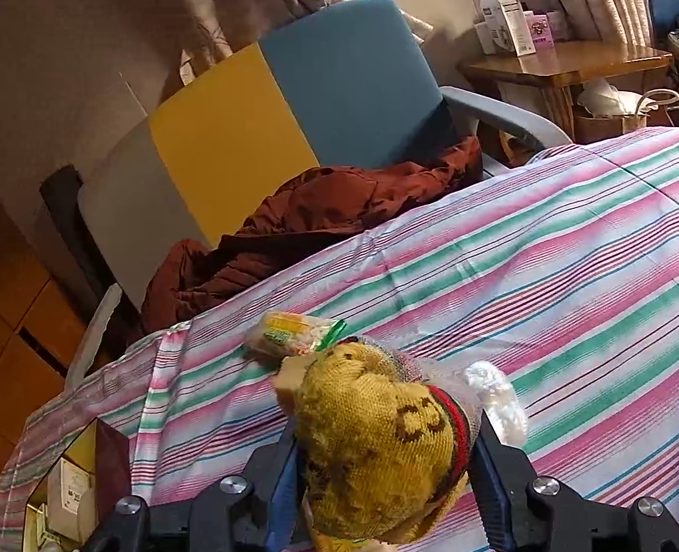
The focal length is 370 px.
Q1. Depth-wise, the spot at (415, 231) or the spot at (664, 317): which comes first?
A1. The spot at (664, 317)

Q2. What depth does the camera see the spot at (491, 324) at? Measure in cm.
A2. About 28.0 centimeters

Q3. please estimate depth for the spot at (120, 314)
Measure in cm.
A3. About 114.9 centimeters

Q4. What distance separates the spot at (188, 55) from the camera? Measure in cm.
A4. About 96.2 centimeters

Q5. How distant is the spot at (635, 292) from the spot at (120, 314)? Measure in cm.
A5. About 138.7 centimeters

Q6. How far do you reckon the spot at (664, 317) is from the spot at (491, 324)? Measure in cm.
A6. About 14.9 centimeters

